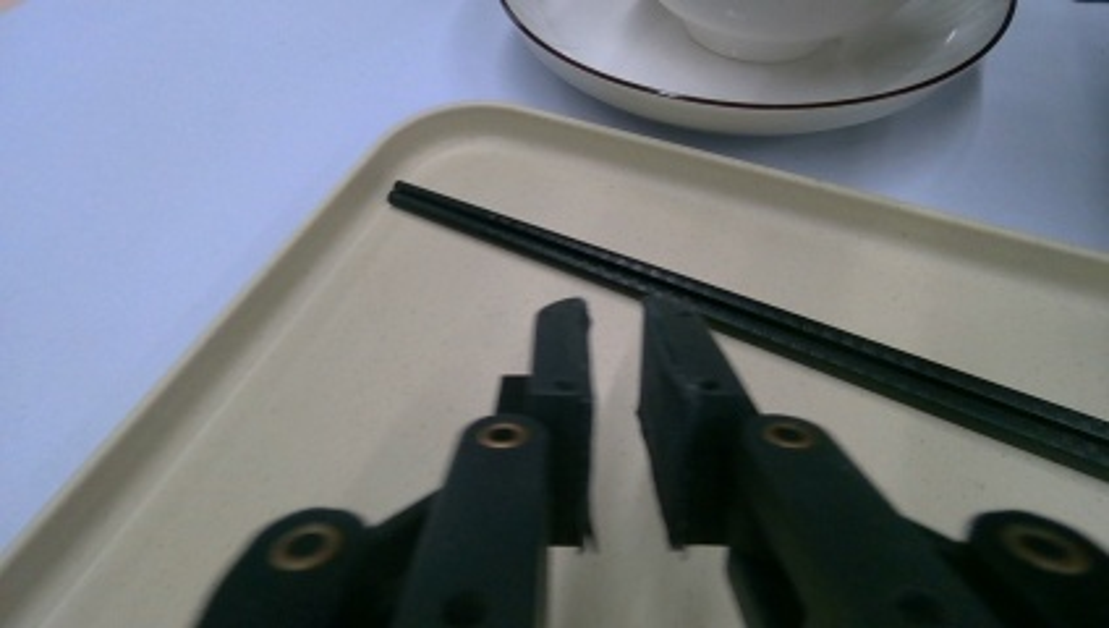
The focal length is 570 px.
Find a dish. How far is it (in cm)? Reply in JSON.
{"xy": [618, 48], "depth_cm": 20.9}
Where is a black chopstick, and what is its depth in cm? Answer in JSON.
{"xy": [1044, 427], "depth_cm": 12.6}
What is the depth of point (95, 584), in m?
0.12
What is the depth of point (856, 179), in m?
0.17
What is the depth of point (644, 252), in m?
0.16
